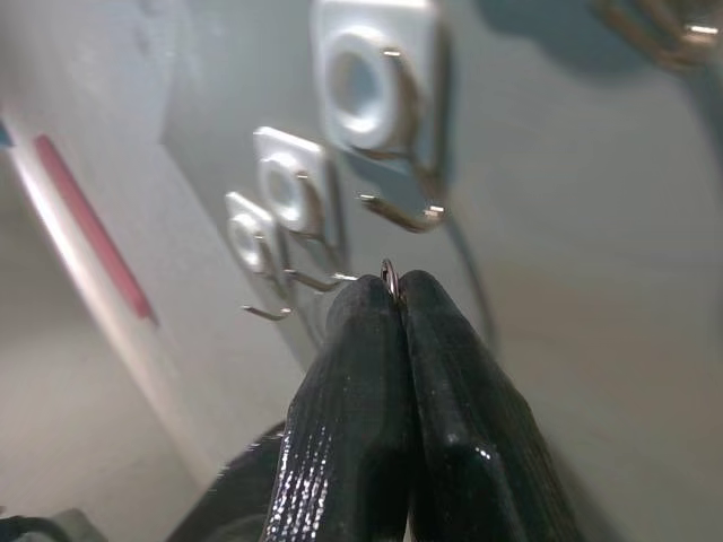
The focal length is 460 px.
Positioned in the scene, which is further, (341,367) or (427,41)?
(427,41)

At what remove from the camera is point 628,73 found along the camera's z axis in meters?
0.074

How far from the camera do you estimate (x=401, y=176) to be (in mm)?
123

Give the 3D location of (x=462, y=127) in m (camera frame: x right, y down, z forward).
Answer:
(0.023, -0.032, 0.105)

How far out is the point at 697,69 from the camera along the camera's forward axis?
66mm

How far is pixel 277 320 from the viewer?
9.85 inches

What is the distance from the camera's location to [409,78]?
10.4cm

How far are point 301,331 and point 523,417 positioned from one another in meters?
0.177

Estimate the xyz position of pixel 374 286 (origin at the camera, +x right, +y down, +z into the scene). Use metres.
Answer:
(0.003, 0.003, 0.088)

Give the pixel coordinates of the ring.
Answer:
[390, 274]

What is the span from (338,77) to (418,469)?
9.6cm

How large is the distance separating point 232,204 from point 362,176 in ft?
0.356

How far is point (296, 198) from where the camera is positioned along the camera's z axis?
0.530 ft

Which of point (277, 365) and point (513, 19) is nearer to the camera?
point (513, 19)

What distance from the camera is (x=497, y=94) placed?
0.094 metres

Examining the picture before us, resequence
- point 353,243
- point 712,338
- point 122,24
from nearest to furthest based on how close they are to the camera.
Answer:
point 712,338 → point 353,243 → point 122,24

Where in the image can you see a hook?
(409,221)

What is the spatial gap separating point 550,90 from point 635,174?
0.072 feet

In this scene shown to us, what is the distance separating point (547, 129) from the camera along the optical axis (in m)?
0.090
